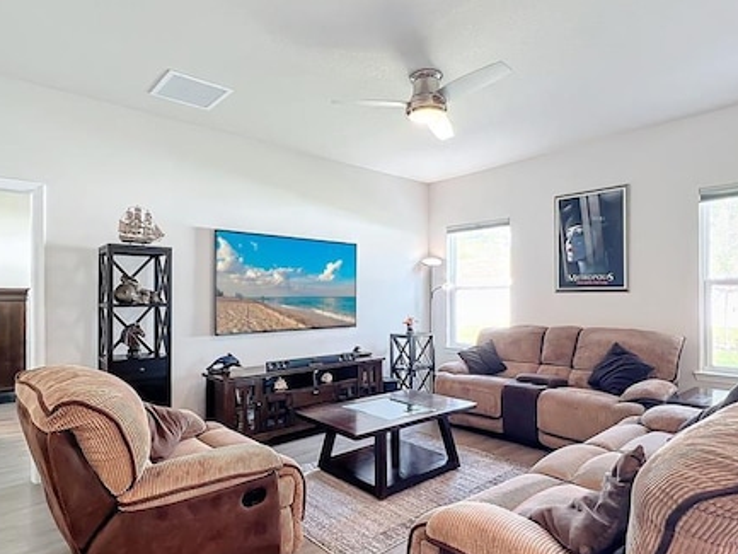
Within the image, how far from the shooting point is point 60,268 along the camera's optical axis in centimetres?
347

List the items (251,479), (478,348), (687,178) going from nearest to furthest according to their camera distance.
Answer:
(251,479) < (687,178) < (478,348)

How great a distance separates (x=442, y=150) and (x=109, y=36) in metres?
3.12

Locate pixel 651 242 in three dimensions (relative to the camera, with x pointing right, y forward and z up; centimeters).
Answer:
(255, 440, 30)

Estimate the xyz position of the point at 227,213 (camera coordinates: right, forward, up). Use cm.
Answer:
(-131, 441, 57)

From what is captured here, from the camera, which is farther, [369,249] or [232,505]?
[369,249]

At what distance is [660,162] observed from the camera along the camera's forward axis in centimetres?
435

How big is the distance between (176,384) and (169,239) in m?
1.23

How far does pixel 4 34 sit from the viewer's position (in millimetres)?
2769

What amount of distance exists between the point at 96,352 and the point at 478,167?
171 inches

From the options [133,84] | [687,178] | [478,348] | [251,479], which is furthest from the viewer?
[478,348]

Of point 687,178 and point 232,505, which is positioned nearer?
point 232,505

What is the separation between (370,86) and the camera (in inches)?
136

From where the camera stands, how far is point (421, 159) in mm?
5269

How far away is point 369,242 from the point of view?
5603 millimetres

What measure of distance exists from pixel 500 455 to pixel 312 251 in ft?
8.65

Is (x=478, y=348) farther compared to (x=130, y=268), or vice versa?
(x=478, y=348)

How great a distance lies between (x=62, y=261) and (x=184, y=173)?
4.04 ft

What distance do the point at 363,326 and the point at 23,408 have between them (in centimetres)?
382

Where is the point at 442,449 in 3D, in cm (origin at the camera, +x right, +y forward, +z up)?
(58, 379, -139)

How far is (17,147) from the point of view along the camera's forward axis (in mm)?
3316

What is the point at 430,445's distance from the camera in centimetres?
386

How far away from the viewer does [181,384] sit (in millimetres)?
4022
